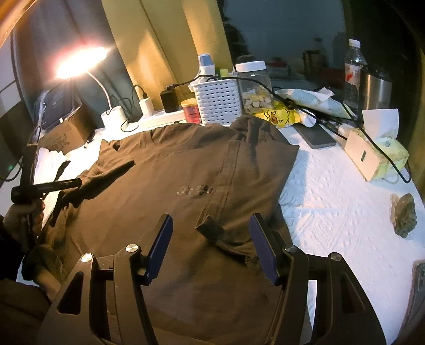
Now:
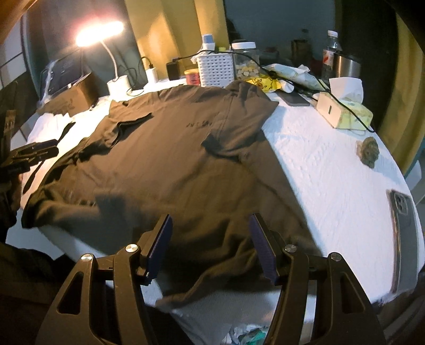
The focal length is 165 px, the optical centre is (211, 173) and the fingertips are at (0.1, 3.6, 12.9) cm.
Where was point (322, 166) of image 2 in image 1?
[352, 254]
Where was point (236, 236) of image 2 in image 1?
out of view
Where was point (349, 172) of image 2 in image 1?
[381, 251]
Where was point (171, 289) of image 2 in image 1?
out of view
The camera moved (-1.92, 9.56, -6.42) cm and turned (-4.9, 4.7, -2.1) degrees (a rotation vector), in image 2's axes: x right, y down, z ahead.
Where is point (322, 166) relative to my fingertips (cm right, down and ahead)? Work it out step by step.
In image 1: (352, 254)
Lens distortion: too large to triangulate
Depth by eye ~ 19.8 cm
Right of the camera ~ 16.1 cm
Down from the camera ~ -0.9 cm
Offset = (right, down, depth) - fingertips = (16.1, -0.9, 19.8) - (0.1, 3.6, 12.9) = (16.0, -4.5, 6.9) cm
Would closing now pinch that exact spot? no
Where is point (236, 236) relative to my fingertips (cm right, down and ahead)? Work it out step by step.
In image 1: out of view, so can't triangulate
Depth by eye ~ 13.6 cm
Right of the camera ~ 2.2 cm
Down from the camera ~ 5.6 cm
Offset = (right, down, depth) - fingertips = (2.2, 5.6, 13.6) - (0.1, 3.6, 12.9) = (2.1, 2.0, 0.7) cm
Would closing now pinch that exact spot? no
